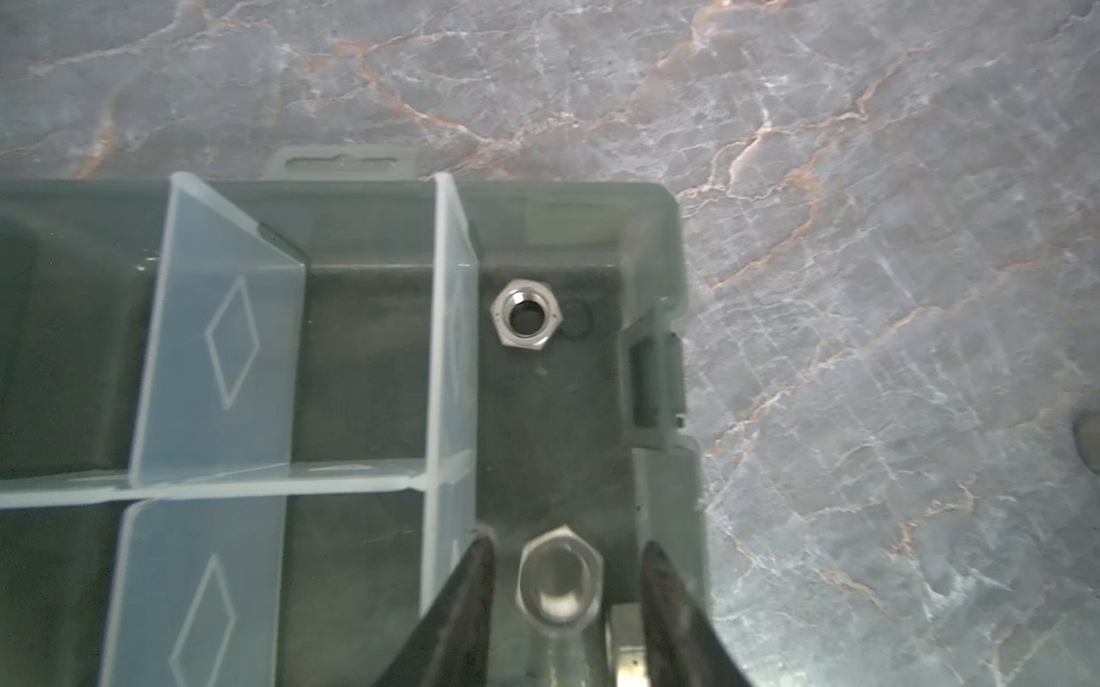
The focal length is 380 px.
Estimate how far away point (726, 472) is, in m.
0.144
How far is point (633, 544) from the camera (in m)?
0.136
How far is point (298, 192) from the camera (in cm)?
10.6
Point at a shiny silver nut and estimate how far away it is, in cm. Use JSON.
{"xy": [525, 308], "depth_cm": 14.7}
